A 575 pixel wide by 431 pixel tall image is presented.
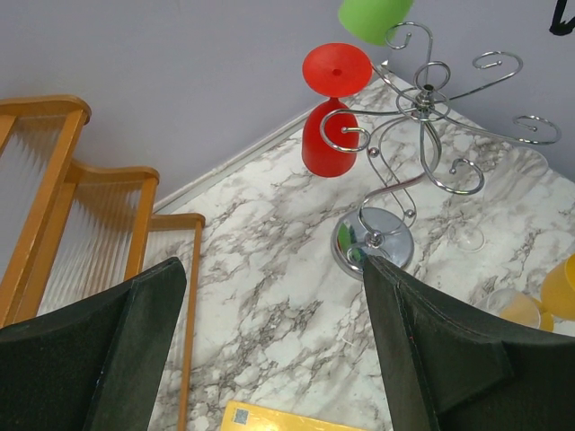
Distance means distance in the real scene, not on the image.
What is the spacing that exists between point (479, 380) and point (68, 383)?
0.258 feet

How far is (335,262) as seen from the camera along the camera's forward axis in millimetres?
628

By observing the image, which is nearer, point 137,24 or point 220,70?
point 137,24

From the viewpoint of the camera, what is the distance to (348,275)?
615 millimetres

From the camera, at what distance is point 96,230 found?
2.091 feet

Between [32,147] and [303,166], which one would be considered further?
[303,166]

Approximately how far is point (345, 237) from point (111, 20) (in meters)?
0.47

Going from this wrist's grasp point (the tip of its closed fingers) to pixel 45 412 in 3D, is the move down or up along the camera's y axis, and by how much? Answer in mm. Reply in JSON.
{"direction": "down", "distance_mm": 18}

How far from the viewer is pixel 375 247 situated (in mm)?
620

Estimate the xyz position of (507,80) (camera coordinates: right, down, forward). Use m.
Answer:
(0.459, -0.297, 0.738)

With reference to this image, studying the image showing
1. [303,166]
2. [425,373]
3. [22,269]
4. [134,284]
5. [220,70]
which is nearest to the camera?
[425,373]

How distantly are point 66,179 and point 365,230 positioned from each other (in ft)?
1.62

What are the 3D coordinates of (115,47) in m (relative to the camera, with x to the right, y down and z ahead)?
(-0.238, -0.235, 0.473)

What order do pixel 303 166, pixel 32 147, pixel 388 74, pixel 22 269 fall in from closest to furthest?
pixel 22 269, pixel 32 147, pixel 303 166, pixel 388 74

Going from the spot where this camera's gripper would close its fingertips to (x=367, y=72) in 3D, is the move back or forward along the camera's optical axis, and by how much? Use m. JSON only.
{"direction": "forward", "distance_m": 0.222}

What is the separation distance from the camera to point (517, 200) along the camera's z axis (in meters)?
0.69

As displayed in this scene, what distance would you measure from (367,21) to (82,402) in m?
0.48

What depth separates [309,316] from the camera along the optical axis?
57.9 cm

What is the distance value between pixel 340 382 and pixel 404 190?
0.38 meters

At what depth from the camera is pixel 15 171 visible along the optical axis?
0.45 m

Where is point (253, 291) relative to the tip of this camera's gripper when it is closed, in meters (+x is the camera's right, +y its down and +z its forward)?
(-0.056, 0.103, 0.455)

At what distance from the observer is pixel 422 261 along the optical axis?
0.62 meters

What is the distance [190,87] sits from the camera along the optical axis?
59.0 centimetres

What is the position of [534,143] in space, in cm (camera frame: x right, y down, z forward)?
(51.3, -16.2, 73.4)

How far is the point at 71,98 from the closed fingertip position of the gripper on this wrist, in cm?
40.1

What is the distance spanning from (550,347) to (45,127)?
537 millimetres

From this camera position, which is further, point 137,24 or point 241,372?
point 241,372
